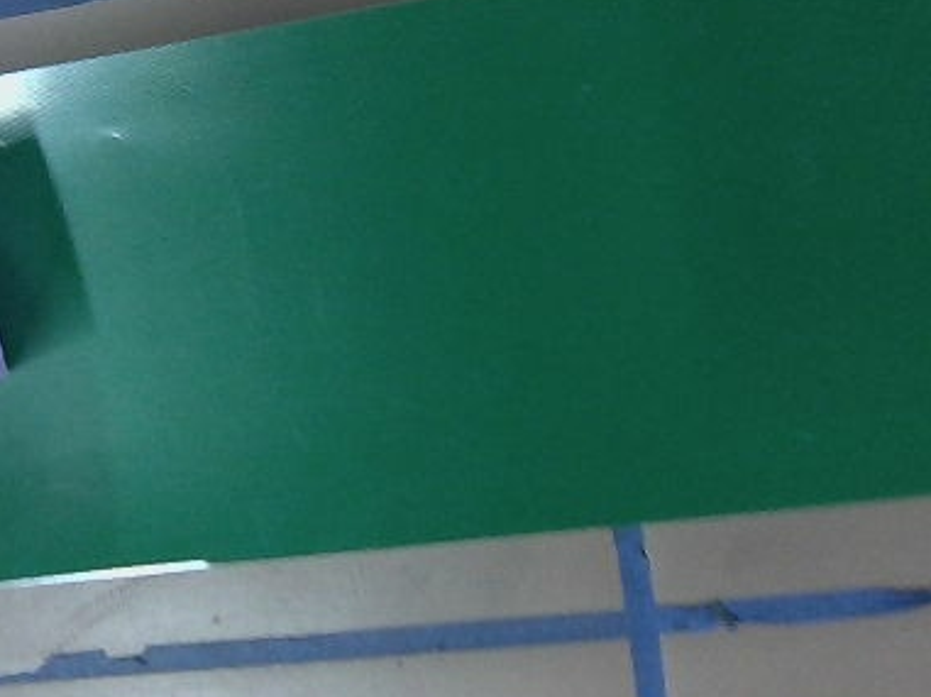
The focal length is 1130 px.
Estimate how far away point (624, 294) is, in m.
0.304
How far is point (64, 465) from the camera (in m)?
0.334
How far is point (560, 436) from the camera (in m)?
0.308
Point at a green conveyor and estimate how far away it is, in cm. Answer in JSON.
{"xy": [746, 226], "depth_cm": 29.9}
